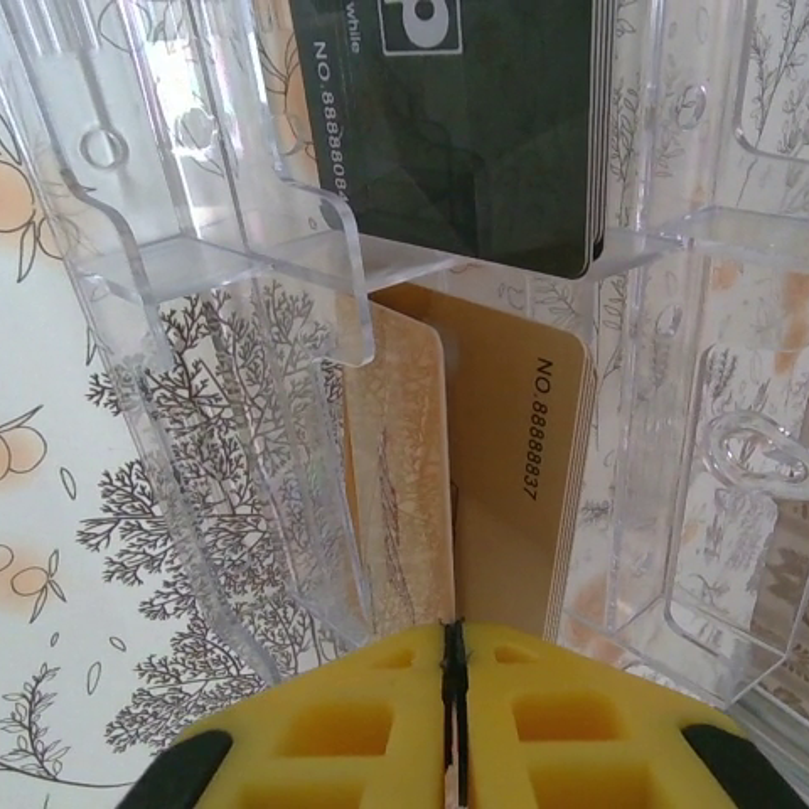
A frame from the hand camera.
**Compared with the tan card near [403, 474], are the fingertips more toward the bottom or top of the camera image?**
The fingertips are nearer the bottom of the camera image than the tan card near [403, 474].

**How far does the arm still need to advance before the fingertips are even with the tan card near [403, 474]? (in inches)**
I'd say 1.6 in.

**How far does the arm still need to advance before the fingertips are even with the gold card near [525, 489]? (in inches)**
I'd say 1.1 in.

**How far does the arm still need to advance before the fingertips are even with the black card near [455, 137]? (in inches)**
I'd say 1.1 in.

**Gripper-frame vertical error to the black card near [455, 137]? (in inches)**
Shift 2.6 in up.

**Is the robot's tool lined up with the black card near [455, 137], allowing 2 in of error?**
No.

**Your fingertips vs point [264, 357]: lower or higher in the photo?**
The fingertips are lower in the photo.

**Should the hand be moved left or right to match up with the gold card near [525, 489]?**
That's right.

